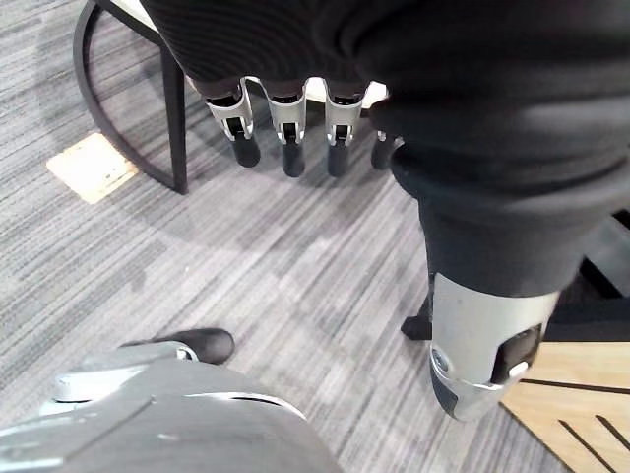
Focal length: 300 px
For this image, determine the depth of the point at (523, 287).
6.9 centimeters
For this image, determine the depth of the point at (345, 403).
58.3 centimeters
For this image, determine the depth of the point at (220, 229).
59.7 centimeters
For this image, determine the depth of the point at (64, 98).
56.1 centimeters
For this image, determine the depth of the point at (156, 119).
61.7 centimeters
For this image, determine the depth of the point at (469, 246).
6.8 centimeters
